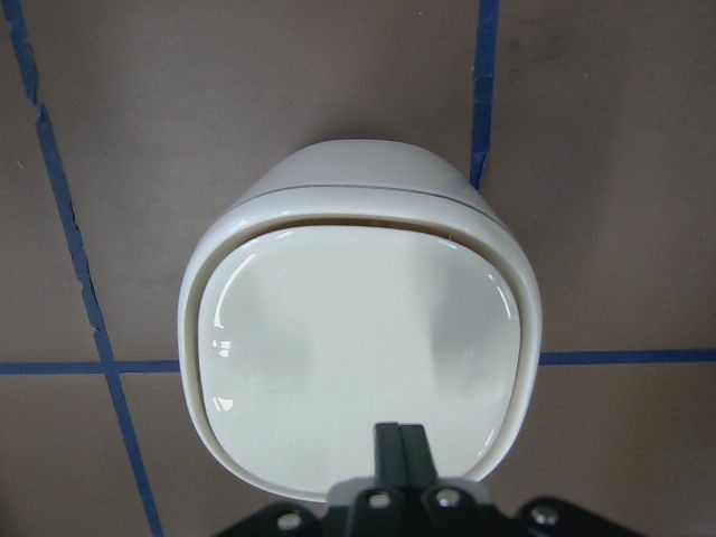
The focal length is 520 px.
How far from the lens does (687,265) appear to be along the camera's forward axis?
30.7cm

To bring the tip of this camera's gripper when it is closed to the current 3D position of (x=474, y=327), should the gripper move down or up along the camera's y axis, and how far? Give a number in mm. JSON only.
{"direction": "up", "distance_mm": 39}

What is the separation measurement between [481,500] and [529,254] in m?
0.21

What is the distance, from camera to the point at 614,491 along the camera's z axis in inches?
15.04

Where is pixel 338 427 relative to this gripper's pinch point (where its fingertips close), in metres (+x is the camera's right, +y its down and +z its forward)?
(-0.021, 0.001, 0.033)

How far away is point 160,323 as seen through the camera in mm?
336

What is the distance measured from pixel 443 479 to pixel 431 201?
78 millimetres

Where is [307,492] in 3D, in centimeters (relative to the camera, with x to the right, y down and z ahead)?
(-2.3, 9.1, 20.5)

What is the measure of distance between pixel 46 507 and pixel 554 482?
39.7 cm

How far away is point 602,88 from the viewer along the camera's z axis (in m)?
0.27

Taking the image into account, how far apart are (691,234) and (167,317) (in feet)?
1.06

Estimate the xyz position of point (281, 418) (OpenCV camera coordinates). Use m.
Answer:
(-0.031, 0.057, 0.190)

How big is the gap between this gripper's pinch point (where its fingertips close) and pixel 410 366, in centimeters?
3.3

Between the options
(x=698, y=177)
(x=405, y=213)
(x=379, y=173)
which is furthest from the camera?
(x=698, y=177)

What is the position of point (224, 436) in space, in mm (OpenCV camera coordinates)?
(-52, 64, 193)

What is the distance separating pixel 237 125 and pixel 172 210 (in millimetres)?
66

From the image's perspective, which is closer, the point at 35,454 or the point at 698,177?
the point at 698,177

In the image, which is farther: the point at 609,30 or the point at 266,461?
the point at 609,30

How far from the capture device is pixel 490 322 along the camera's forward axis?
0.567 ft

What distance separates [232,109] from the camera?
0.915 feet

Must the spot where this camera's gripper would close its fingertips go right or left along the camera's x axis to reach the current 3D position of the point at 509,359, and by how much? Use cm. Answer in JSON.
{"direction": "right", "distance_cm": 3.9}

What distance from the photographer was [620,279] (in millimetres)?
312

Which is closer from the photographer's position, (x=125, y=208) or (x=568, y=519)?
(x=568, y=519)

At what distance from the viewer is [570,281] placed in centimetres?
31.4

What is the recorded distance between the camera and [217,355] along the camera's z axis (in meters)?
0.18

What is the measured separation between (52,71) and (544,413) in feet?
1.19

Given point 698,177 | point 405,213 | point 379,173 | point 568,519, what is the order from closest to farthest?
point 568,519 → point 405,213 → point 379,173 → point 698,177
